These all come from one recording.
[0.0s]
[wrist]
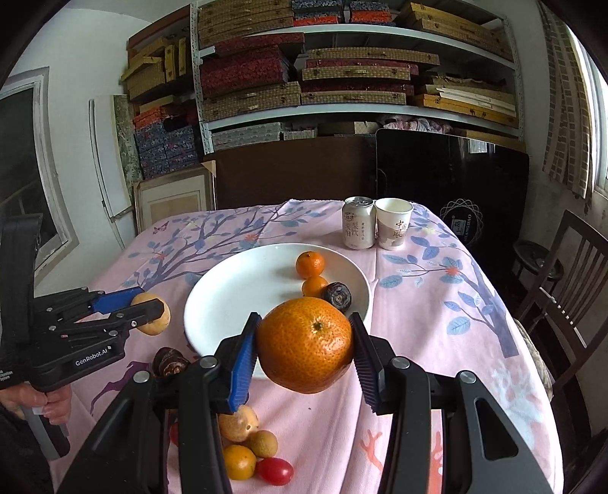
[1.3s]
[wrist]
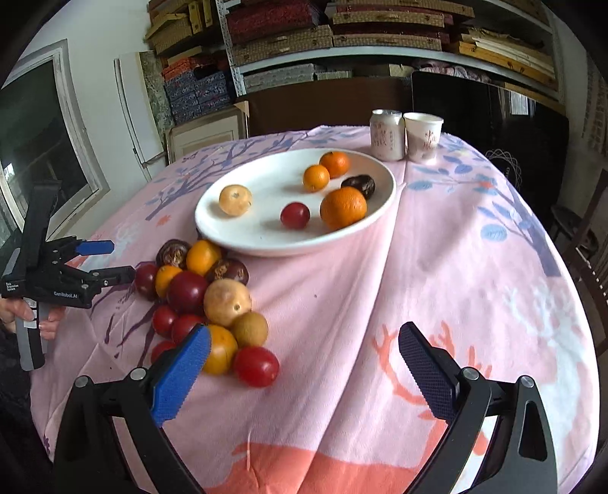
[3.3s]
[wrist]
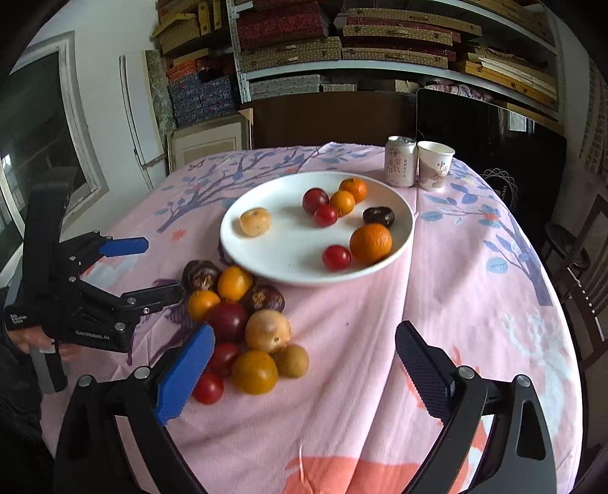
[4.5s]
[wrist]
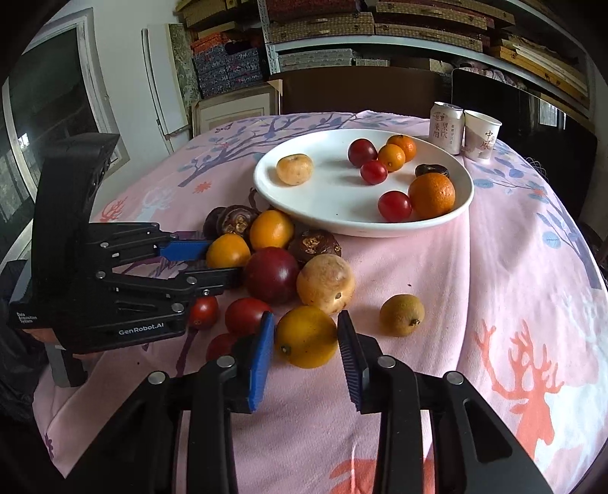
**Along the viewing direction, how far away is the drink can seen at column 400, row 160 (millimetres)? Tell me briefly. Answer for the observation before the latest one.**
Depth: 370 mm.

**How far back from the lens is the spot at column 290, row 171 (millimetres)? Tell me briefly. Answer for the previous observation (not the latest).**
Around 502 mm.

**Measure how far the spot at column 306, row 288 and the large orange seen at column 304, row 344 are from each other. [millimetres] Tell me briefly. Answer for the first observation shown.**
Estimated: 231 mm.

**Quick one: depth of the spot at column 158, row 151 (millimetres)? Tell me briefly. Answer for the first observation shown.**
Around 1215 mm.

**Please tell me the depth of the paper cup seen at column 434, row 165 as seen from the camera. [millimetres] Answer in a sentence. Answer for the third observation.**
That's 346 mm.

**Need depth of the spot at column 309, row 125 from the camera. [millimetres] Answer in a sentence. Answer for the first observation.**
I'd say 1148 mm.

